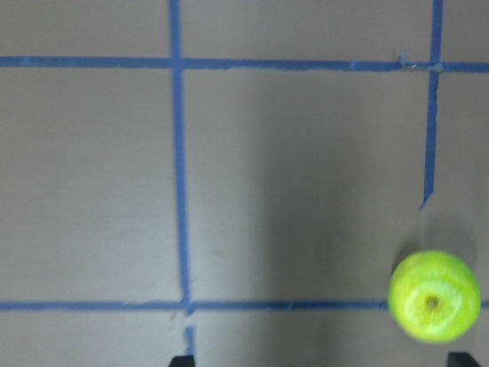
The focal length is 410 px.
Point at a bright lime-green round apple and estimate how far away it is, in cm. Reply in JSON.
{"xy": [435, 298], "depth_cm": 37.2}
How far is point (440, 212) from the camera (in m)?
0.412
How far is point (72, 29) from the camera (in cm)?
38.2
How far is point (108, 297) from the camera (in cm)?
41.2
